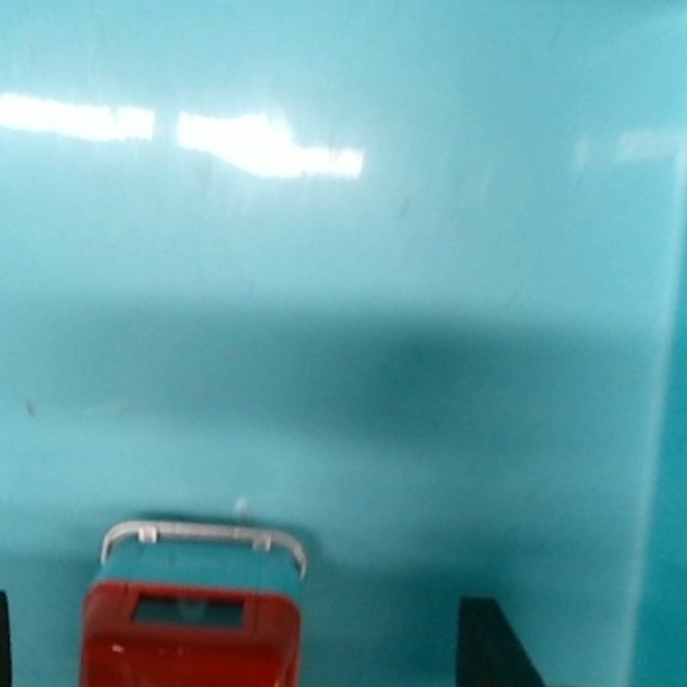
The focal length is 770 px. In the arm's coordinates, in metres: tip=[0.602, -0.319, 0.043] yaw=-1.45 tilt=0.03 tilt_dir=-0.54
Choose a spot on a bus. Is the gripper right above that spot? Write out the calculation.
Bus: pixel (188, 676)
Spot straight below the gripper: (240, 616)
Error right in the picture ≈ -0.010 m
Error up in the picture ≈ -0.006 m
Picture right, in the arm's axes = (cos(yaw), sin(yaw)) = (cos(-1.45), sin(-1.45)) = (0.121, -0.993)
Picture up, in the arm's axes = (-sin(yaw), cos(yaw)) = (0.993, 0.121)
Move = error right × picture right + error up × picture up = -0.010 × (0.121, -0.993) + (-0.006) × (0.993, 0.121) = (-0.007, 0.009) m
Goal = tip + move = (0.602, -0.319) + (-0.007, 0.009) = (0.595, -0.310) m
Length of the move = √((-0.007)² + 0.009²) = 0.011 m
Lined up (within 0.02 m)? 0.011 < 0.02, so yes
